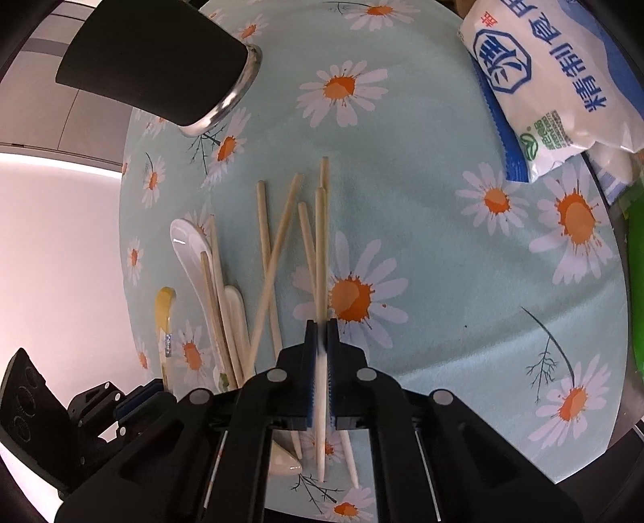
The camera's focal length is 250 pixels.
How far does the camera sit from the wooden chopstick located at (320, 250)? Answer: About 12.9 centimetres from the camera.
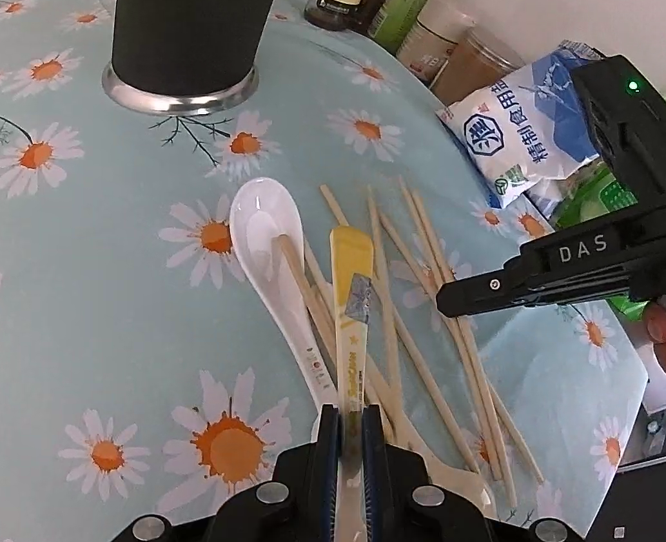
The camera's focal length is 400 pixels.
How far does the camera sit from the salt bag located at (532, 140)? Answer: About 30.3 centimetres from the camera.
